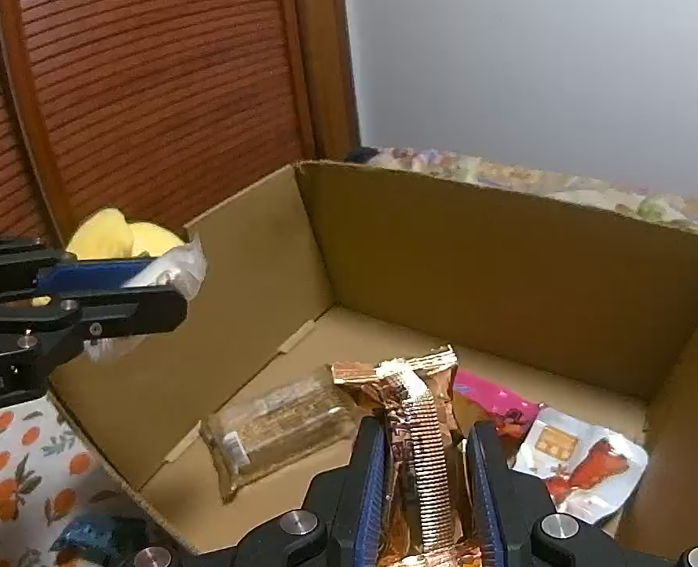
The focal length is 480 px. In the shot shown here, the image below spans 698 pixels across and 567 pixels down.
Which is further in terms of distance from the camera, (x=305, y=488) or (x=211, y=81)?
(x=211, y=81)

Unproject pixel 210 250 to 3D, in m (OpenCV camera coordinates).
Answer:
(-0.091, -0.022, 0.307)

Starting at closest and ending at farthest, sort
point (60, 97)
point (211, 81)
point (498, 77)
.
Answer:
point (60, 97) < point (211, 81) < point (498, 77)

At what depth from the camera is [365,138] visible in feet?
7.759

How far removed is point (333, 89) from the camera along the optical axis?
2.041 m

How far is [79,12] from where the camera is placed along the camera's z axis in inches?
26.29

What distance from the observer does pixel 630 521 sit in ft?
0.600

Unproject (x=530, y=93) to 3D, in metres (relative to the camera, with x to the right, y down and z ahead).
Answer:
(0.714, -0.787, 1.769)

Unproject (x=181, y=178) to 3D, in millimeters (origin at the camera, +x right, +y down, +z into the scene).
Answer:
(-357, -220, 964)

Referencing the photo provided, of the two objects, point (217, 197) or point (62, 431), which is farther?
point (217, 197)

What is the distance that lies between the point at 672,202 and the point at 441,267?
1.027m

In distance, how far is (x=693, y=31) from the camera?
1.234m

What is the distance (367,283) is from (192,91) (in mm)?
776

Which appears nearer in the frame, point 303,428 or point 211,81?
point 303,428

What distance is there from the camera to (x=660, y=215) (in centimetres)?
95.8

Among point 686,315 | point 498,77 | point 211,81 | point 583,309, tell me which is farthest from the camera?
point 498,77

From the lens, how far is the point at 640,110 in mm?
1532

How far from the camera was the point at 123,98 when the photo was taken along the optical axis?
0.803 metres

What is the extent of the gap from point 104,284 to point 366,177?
18.9cm

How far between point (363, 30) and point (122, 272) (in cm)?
217.8

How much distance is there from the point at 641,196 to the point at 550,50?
2.952 ft

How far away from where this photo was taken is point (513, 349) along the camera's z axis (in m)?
0.310

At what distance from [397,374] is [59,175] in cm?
83.3
